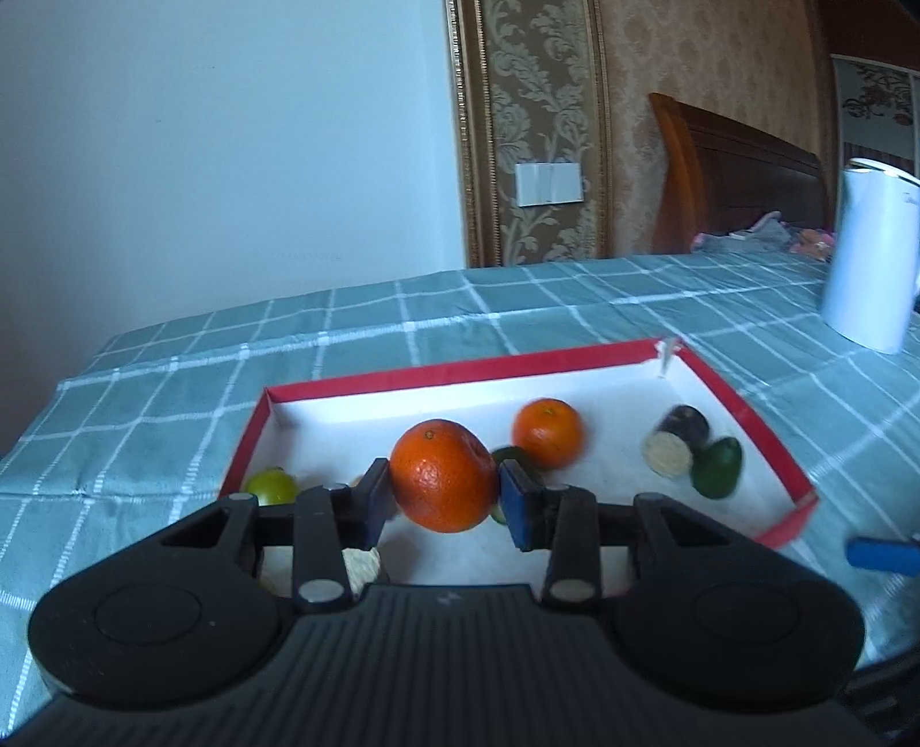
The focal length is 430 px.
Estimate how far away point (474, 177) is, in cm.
73.6
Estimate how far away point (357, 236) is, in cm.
78.2
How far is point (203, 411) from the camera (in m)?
0.33
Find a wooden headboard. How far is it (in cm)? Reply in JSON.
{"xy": [729, 172], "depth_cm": 103.3}
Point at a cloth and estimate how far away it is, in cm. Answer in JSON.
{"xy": [132, 445], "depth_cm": 28.6}
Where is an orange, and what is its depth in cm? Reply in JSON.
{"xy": [442, 473], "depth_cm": 13.1}
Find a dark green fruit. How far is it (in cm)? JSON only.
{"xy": [717, 465], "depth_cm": 19.8}
